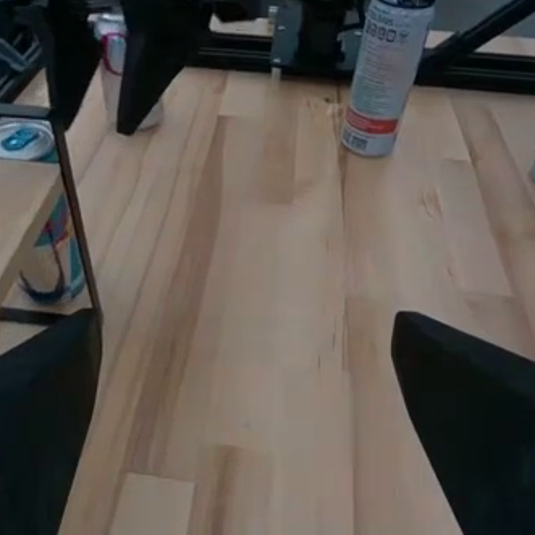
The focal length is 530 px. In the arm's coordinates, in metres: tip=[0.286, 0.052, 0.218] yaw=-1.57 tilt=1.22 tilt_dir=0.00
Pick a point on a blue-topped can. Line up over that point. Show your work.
Blue-topped can: at (18, 138)
Spot straight below the gripper: below the image
Offset right in the image ≈ -0.134 m
Offset up in the image ≈ 0.229 m
Image right, in the arm's axes = (cos(yaw), sin(yaw)) = (cos(-1.57), sin(-1.57)) = (0.001, -1.000)
Image up, in the arm's axes = (-sin(yaw), cos(yaw)) = (1.000, 0.001)
Move = offset right * image right + offset up * image up = -0.134 * (0.001, -1.000) + 0.229 * (1.000, 0.001) = (0.229, 0.134) m
New position = tip + move = (0.286, 0.052) + (0.229, 0.134) = (0.515, 0.186) m
Length of the move = sqrt(0.229^2 + 0.134^2) = 0.265 m
Lined up before moving (within 0.02 m)? 0.265 >= 0.02, so no
